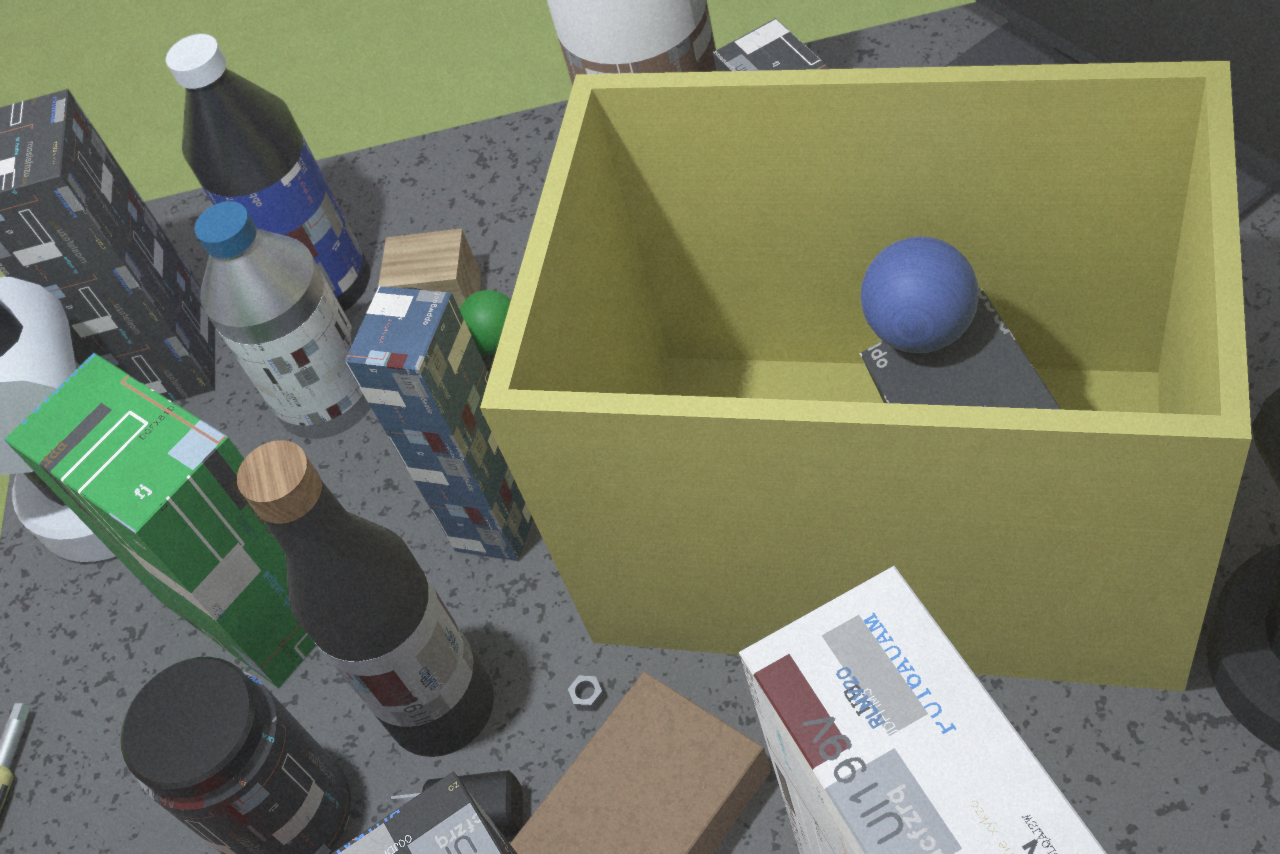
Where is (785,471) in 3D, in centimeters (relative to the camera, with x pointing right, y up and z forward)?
(6.1, -1.9, 61.0)

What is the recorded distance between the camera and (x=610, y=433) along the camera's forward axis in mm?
609

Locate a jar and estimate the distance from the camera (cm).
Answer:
(233, 762), 65.0 cm

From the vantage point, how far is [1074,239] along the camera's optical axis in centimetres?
73.8

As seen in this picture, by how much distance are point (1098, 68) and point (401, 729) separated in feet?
1.508

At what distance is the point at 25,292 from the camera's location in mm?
809

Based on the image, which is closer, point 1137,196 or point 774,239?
point 1137,196

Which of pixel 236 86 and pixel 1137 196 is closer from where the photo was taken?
pixel 1137 196

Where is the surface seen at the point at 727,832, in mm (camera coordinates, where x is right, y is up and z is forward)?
(43, -198, 713)

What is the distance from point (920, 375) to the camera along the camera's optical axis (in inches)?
28.67

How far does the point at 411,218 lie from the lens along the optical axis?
1.000m

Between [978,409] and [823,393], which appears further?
[823,393]

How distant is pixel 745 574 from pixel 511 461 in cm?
12.9

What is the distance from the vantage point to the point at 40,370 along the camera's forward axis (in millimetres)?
775

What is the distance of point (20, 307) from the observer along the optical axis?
0.798m

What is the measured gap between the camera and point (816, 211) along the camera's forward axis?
0.754 meters

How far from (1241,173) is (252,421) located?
62.3cm

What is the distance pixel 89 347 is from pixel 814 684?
61.1cm
